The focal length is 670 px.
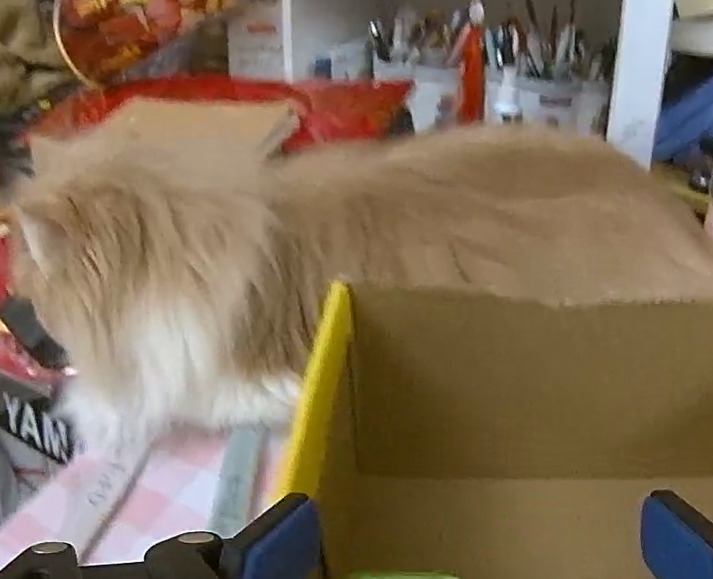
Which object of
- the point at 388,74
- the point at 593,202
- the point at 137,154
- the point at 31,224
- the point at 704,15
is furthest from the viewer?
the point at 388,74

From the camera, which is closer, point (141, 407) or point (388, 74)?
point (141, 407)

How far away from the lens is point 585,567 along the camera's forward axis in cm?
28.4

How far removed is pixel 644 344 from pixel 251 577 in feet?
0.772

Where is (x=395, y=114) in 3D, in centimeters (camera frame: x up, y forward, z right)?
(17.8, 67.1, 3.5)

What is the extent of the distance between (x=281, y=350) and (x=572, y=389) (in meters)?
0.161

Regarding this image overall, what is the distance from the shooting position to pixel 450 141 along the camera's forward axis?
432mm

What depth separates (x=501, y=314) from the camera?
0.941 ft

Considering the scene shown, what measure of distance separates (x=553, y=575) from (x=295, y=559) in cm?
20.9

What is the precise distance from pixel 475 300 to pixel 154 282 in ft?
0.555

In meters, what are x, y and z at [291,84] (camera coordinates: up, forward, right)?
(0.235, 0.750, -0.080)

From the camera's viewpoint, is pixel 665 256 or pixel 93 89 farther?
pixel 93 89

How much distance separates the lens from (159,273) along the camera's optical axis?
0.347 m

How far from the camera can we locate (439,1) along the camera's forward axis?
874 millimetres

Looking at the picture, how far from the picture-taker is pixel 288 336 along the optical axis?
14.81 inches

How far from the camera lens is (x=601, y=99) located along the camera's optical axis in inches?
27.96

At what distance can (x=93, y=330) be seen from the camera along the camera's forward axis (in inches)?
13.47

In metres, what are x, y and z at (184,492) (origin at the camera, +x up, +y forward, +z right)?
(-0.105, 0.342, -0.095)

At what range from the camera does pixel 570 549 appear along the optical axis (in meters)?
0.294

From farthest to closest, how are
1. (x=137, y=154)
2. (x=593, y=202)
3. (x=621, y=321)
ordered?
(x=593, y=202), (x=137, y=154), (x=621, y=321)

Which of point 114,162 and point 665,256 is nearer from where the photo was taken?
point 114,162

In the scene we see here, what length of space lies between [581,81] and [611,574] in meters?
0.596

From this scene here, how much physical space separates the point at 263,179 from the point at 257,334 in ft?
0.301
